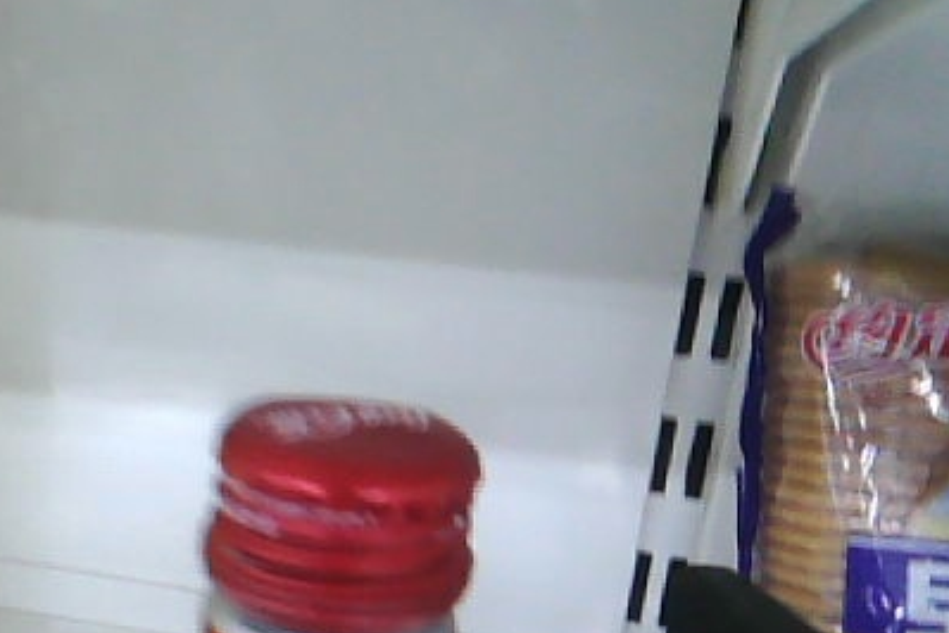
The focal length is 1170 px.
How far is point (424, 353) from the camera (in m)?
0.40
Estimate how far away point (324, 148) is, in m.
0.38
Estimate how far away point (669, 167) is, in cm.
36.5
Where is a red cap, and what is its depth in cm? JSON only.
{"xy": [338, 529], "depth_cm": 10.9}
